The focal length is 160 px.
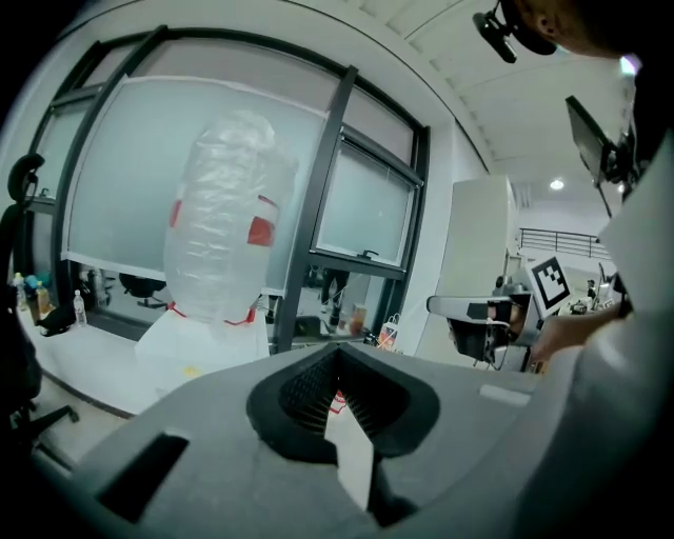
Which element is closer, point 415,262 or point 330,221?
point 330,221

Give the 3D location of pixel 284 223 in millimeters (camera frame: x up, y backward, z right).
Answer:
(243, -860, -302)

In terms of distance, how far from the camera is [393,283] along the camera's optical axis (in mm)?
1392

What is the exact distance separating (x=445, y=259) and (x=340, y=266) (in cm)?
77.2

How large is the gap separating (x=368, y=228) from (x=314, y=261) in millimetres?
481

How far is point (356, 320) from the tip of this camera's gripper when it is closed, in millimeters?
1447

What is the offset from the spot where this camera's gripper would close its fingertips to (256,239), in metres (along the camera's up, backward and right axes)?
(0.109, -0.194, -0.176)

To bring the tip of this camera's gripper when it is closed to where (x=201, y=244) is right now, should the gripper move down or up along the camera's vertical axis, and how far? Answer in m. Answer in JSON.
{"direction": "up", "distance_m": 0.092}

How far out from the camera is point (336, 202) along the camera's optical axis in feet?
3.223

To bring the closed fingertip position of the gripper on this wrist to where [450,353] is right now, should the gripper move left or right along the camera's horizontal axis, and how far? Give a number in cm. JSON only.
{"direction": "right", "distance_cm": 75.0}

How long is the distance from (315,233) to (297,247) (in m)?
0.138

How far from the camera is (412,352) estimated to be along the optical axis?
1.112 meters

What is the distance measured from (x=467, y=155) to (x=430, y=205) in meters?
0.766

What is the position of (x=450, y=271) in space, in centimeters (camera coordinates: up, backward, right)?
(-3.3, -98.8, 79.3)

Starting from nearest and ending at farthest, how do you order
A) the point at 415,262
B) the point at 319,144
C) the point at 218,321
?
the point at 218,321 → the point at 319,144 → the point at 415,262

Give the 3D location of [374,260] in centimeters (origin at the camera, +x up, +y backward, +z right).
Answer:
(4.4, -115.4, 26.8)

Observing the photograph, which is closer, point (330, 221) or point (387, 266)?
point (330, 221)

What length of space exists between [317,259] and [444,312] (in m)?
0.797

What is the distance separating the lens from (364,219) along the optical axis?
1.101 metres

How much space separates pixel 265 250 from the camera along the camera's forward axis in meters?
0.349

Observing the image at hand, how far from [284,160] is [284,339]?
2.974 feet

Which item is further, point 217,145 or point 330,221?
point 330,221

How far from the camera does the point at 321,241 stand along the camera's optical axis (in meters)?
0.978

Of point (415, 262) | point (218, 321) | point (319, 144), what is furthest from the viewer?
point (415, 262)

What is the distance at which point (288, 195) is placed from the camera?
0.389 m

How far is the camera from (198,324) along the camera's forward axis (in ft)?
0.934

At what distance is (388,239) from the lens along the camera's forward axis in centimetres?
123.2
